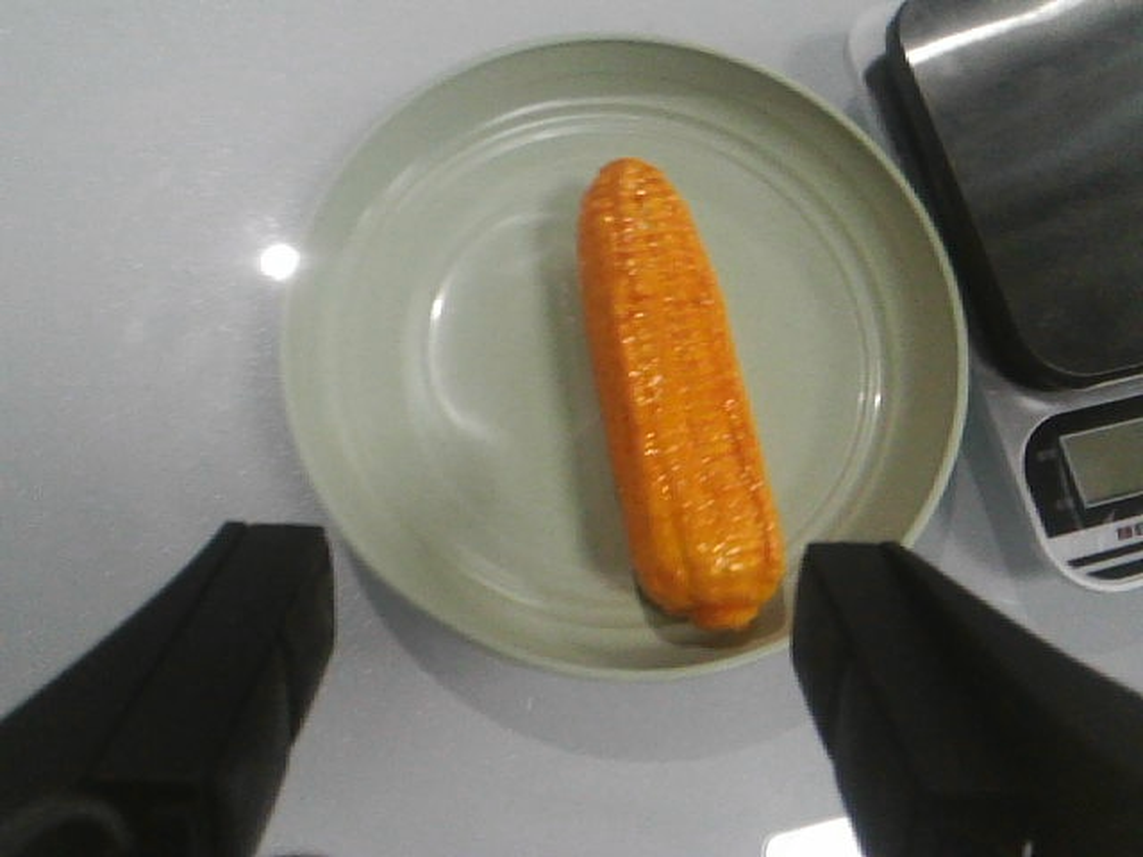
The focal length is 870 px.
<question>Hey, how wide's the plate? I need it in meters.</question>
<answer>around 0.196 m</answer>
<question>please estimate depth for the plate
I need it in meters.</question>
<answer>around 0.265 m</answer>
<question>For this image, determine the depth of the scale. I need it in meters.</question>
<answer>around 0.284 m</answer>
